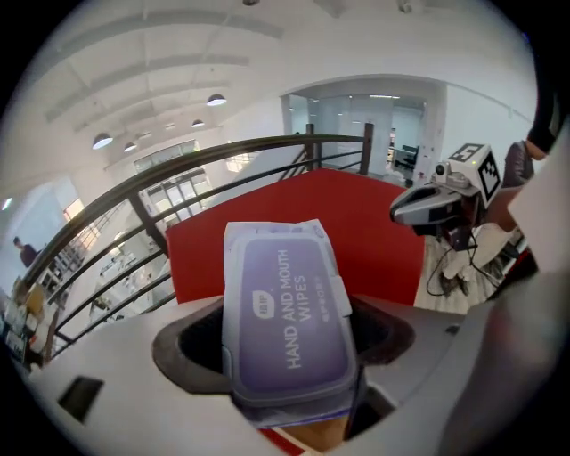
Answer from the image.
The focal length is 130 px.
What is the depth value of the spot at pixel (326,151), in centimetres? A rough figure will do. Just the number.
431
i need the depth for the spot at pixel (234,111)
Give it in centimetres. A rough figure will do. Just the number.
412
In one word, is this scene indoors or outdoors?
Indoors
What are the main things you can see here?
Wipes packet, railing, red panel, another gripper, hanging lamps, people
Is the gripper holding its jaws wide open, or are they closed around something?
The gripper is closed around a packet.
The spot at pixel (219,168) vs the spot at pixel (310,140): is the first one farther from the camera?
yes
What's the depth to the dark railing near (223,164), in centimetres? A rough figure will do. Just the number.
647
